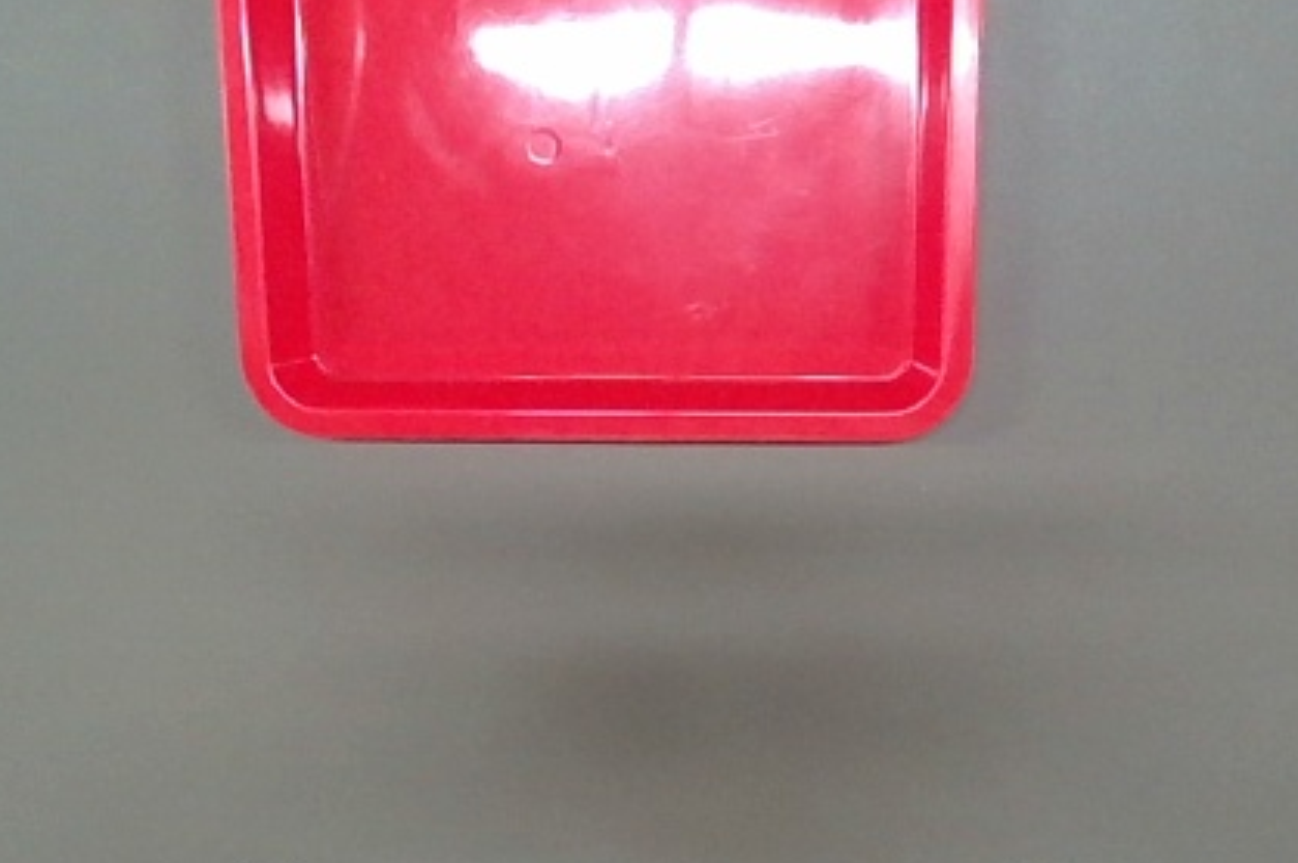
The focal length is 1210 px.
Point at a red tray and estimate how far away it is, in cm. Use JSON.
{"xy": [600, 107], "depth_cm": 55.2}
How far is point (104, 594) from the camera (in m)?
0.600
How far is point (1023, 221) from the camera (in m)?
0.560
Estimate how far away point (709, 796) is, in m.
0.612
